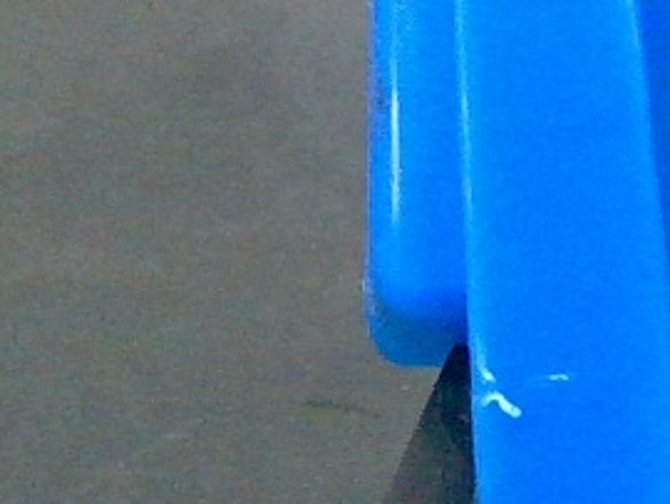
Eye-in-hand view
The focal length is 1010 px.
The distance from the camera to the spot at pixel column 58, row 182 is 64.6 cm.
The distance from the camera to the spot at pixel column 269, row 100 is 57.8 cm.
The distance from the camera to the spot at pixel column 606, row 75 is 7.5 cm.
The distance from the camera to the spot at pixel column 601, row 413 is 7.0 cm.
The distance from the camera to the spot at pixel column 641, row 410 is 7.0 cm.
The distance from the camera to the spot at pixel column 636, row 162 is 7.4 cm.
